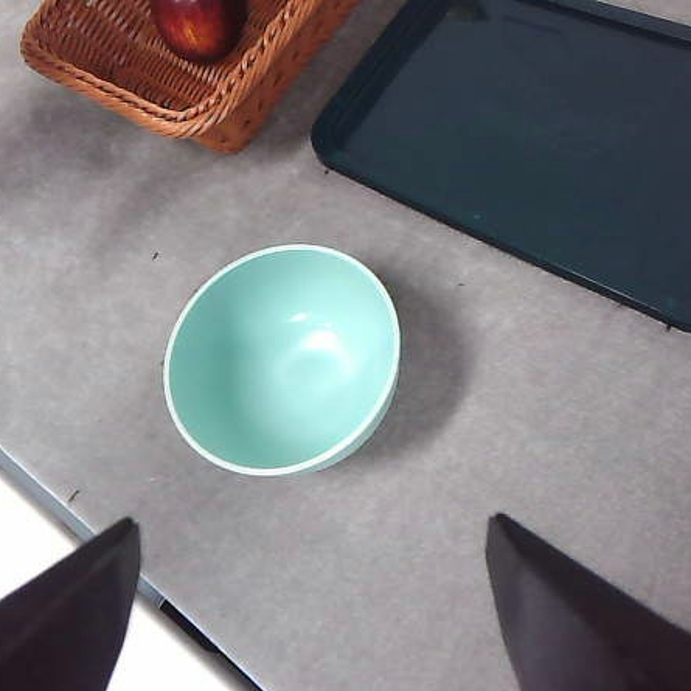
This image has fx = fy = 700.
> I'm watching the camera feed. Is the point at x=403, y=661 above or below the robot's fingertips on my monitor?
In the camera image, the point at x=403, y=661 is below the robot's fingertips.
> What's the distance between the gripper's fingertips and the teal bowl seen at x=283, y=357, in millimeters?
I estimate 267 mm.
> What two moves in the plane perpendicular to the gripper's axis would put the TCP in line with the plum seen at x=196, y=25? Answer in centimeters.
The in-plane displacement from the gripper axis to the plum seen at x=196, y=25 amounts to 7.6 cm to the left and 11.7 cm up.
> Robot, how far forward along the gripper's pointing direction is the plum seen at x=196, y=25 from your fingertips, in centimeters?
Roughly 41.3 cm ahead of the tips.
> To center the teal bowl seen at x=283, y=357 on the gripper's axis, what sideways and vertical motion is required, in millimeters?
Aligning the claw with the teal bowl seen at x=283, y=357 in the tool frame takes 16 mm to the left and 61 mm down.
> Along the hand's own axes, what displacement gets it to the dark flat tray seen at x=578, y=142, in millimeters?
It's 147 mm to the right, 49 mm up and 303 mm forward.
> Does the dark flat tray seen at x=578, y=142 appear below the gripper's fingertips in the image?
No.
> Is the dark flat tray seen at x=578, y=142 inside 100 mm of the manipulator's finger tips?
No
